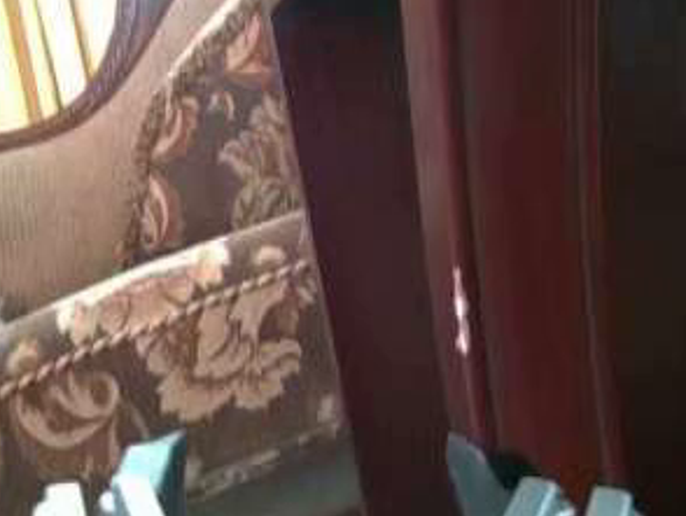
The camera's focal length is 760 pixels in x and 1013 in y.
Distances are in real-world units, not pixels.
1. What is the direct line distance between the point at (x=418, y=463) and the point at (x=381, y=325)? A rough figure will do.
102 mm
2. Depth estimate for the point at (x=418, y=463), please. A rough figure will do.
702 mm
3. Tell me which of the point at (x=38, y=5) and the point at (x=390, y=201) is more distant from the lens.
The point at (x=38, y=5)
